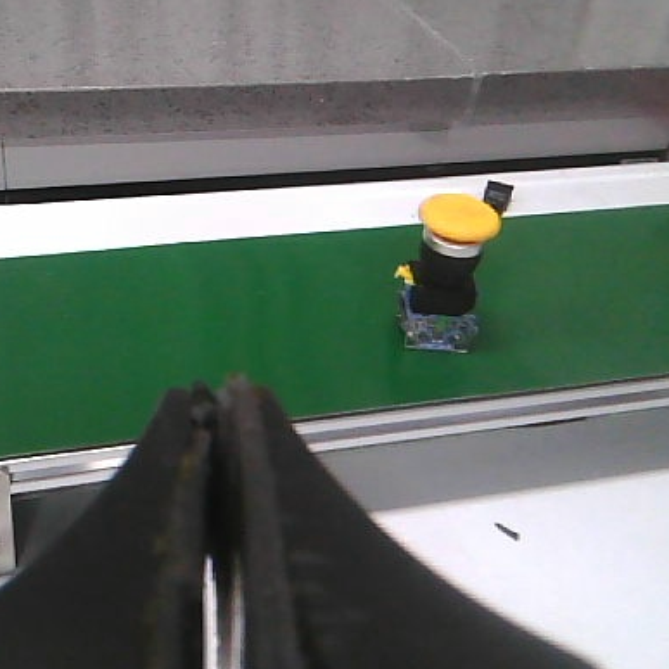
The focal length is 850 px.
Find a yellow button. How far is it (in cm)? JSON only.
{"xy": [460, 218], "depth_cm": 41.3}
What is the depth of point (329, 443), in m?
0.394
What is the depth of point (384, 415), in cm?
39.2
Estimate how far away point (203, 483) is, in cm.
9.5
